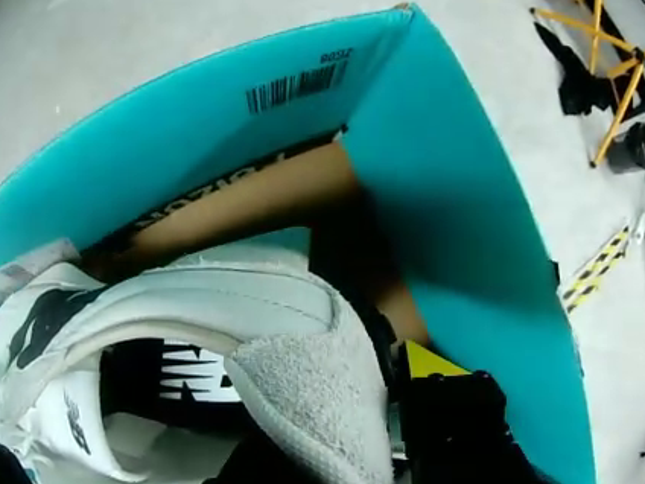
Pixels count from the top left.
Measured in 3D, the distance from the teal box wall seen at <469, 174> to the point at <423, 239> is 0.068 metres.
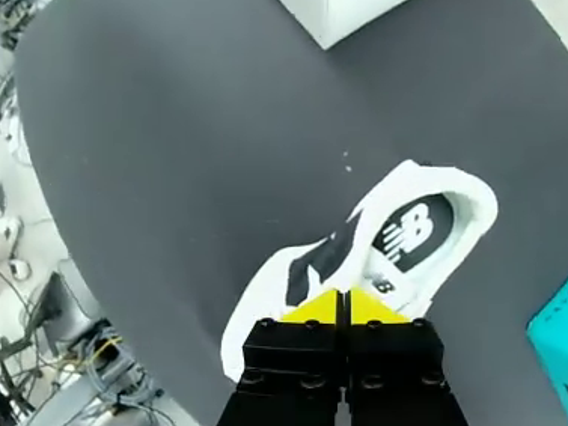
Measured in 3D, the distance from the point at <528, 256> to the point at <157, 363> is 0.466 metres.
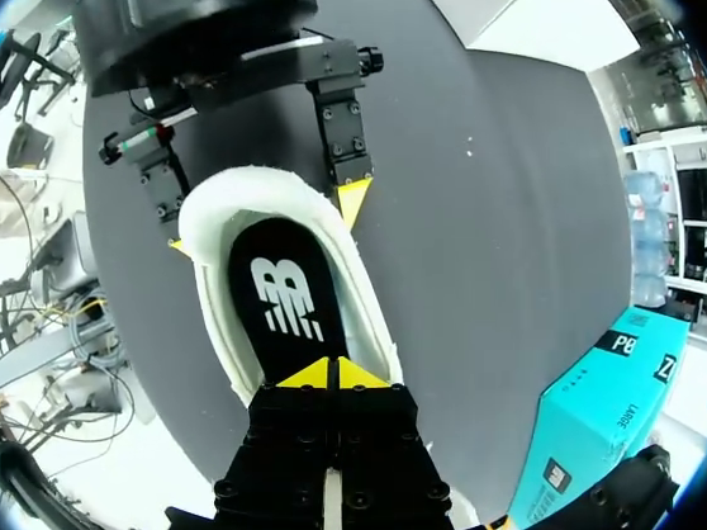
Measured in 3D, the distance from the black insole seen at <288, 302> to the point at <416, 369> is 0.129 metres.
